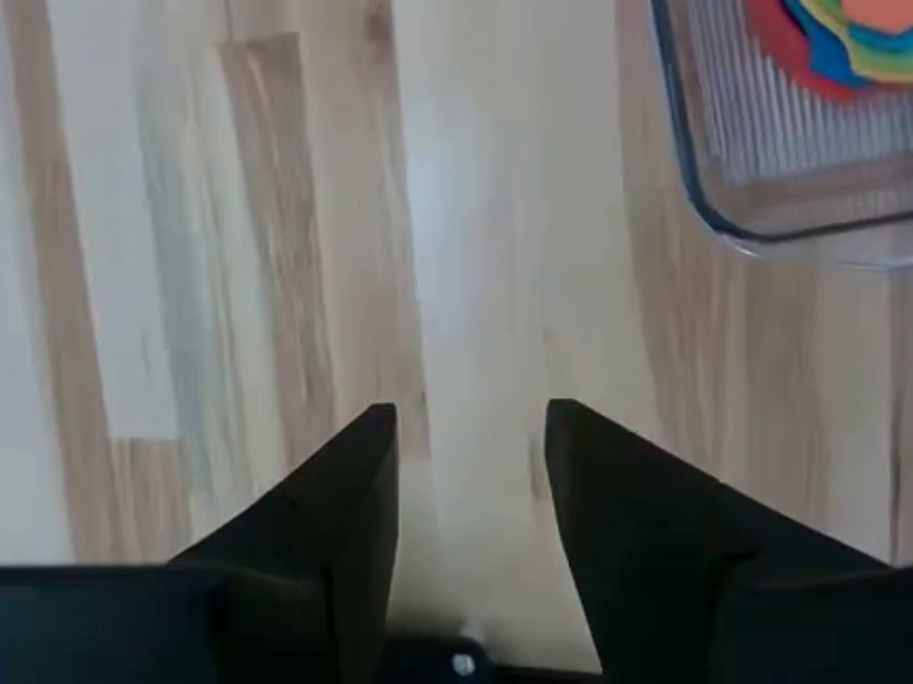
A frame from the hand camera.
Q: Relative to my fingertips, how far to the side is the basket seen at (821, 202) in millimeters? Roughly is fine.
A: right by 141
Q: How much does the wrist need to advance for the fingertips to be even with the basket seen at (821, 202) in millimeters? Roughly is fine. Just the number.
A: 150
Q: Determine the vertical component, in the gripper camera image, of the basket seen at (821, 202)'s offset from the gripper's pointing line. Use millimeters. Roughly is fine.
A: up by 9
